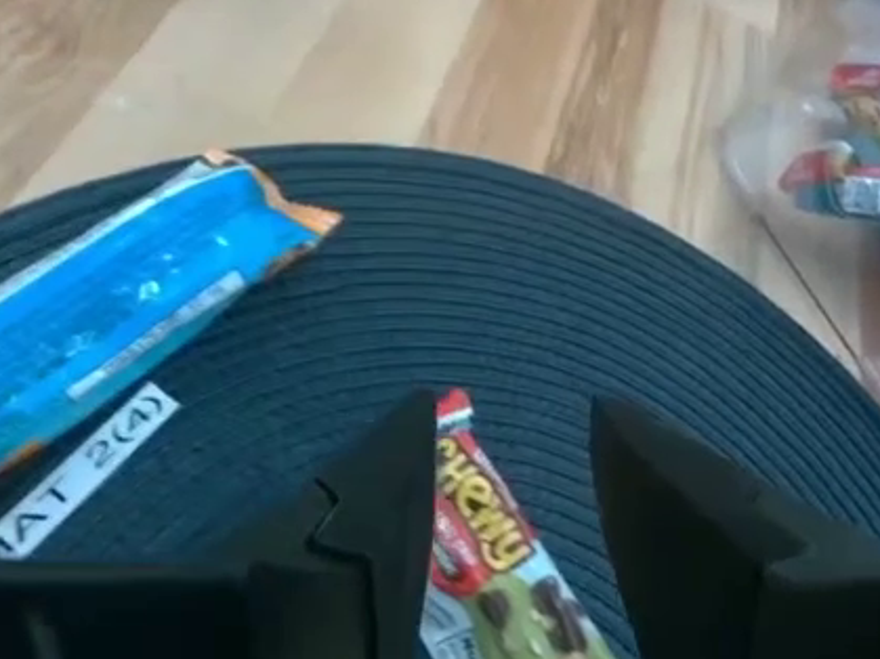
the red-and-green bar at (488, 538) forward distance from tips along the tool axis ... 3.1cm
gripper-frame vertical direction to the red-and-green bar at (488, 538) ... down
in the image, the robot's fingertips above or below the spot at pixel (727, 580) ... above
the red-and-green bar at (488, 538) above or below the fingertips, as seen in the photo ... below
